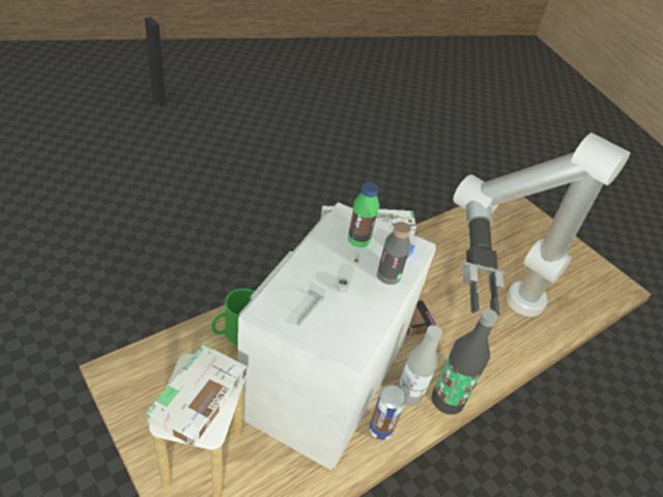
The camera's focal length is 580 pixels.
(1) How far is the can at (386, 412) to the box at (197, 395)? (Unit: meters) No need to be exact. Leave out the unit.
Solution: 0.39
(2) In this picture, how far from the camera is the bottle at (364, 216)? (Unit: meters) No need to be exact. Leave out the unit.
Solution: 1.10
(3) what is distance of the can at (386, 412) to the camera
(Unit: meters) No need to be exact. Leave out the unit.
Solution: 1.14
